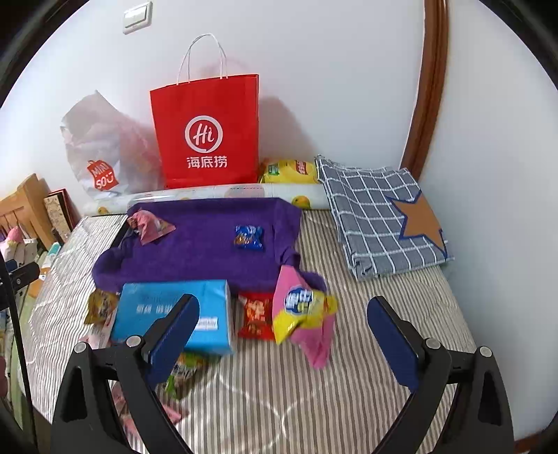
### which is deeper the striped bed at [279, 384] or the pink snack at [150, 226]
the pink snack

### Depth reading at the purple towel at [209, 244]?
about 37.1cm

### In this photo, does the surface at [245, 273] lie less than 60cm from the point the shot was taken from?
yes

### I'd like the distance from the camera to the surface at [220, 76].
about 39.8cm

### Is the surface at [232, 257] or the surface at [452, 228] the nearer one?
the surface at [232, 257]

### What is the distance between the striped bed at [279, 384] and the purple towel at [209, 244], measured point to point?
about 26.0cm

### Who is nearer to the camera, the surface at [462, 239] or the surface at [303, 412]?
the surface at [303, 412]

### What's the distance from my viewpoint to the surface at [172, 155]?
about 41.4cm

